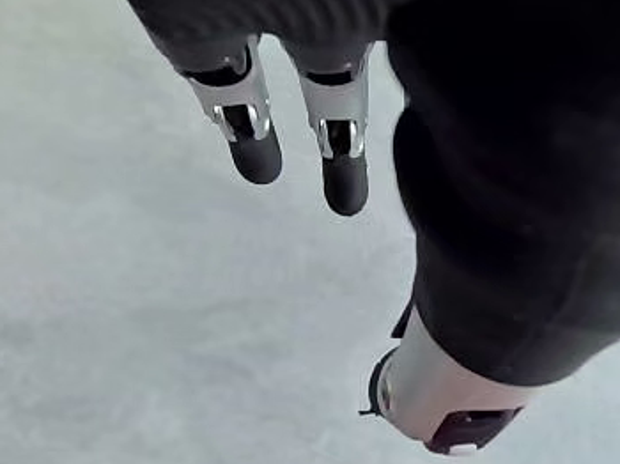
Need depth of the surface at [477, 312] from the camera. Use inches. Approx. 2.5 in
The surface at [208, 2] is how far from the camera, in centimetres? Approx. 8.9 cm
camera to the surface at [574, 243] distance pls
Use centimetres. Approx. 5.3 cm
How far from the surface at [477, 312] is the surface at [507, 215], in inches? Approx. 0.6 in
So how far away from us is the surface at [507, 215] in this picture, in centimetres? Approx. 5.5 cm
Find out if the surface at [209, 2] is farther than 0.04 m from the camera Yes
